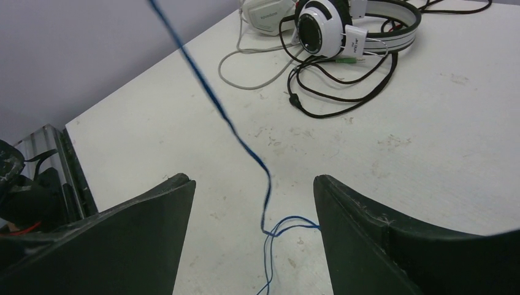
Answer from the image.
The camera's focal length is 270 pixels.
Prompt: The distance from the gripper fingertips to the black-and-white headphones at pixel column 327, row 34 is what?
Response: 34.8 cm

